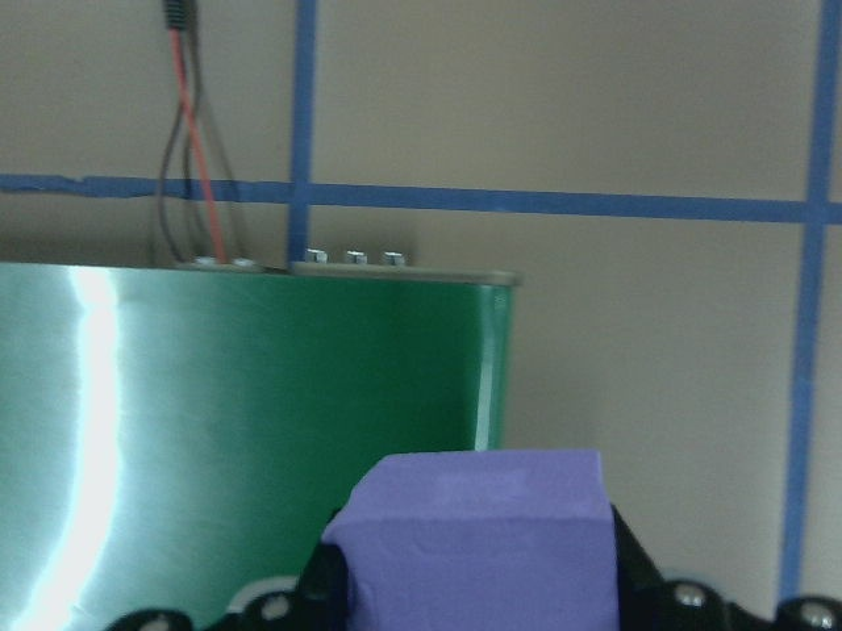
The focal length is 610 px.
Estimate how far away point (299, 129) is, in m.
0.28
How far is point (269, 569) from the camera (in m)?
0.22
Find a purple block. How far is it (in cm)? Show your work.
Position in the image: (457, 539)
Edge pixels: (324, 540), (613, 540)
Size in the image = 613 - 324 = 289 px
Real size ≈ 6.2 cm
Distance = focal length · real size / size in the image = 610 · 6.2 / 289 = 13.1 cm
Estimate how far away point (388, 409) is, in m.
0.22
